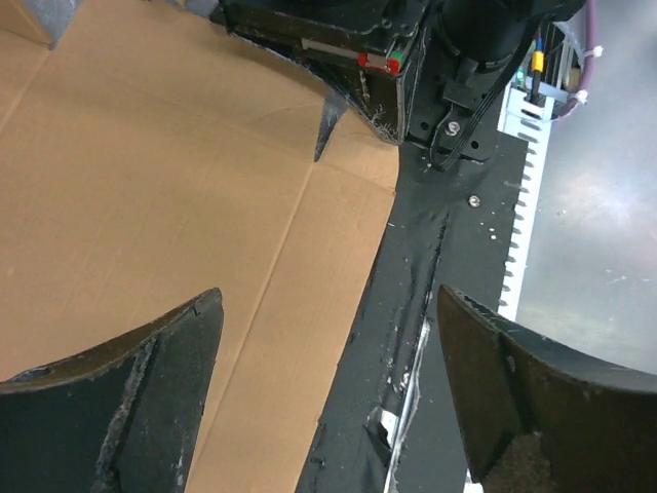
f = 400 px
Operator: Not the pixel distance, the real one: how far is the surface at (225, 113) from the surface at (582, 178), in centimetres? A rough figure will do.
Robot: about 27 centimetres
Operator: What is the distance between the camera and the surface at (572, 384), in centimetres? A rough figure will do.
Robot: about 7 centimetres
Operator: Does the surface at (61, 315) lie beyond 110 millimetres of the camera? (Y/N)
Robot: Y
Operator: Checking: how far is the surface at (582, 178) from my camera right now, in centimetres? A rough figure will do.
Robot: about 31 centimetres
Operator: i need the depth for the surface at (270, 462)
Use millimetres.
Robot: about 243 millimetres
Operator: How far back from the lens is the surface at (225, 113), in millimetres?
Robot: about 270 millimetres
